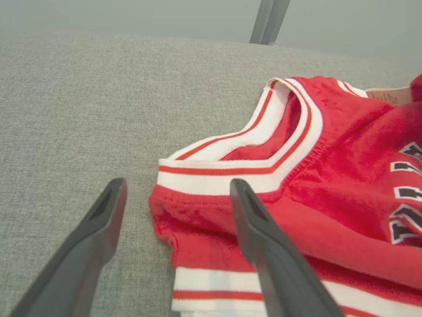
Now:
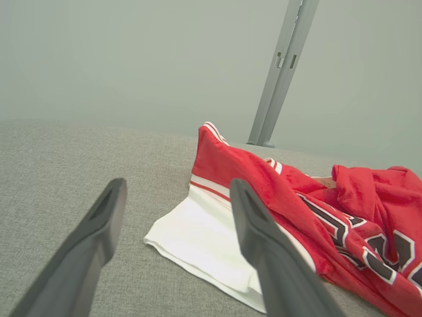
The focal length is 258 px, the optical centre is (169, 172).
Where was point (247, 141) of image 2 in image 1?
[250, 39]
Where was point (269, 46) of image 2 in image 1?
out of view
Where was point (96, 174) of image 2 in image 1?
[31, 107]
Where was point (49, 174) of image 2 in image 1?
out of view
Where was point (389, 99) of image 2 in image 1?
out of view
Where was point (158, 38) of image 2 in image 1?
out of view
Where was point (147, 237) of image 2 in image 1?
hidden
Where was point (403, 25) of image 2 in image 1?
out of view
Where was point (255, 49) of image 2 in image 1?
out of view
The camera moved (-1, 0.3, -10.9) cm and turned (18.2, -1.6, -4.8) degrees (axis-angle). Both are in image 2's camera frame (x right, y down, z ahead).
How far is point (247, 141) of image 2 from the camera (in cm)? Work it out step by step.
Same point in image 1: (250, 39)
Lens distortion: small
With the camera's turn undone = (250, 39) rotated by (-18.2, 1.6, 4.8) degrees = (256, 137)
Parallax in x = 256 − 247 = 9 px, too small to triangulate
Depth ≈ 81.2 cm
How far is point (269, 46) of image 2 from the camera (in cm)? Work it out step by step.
Same point in image 1: out of view, so can't triangulate
Depth ≈ 67.4 cm
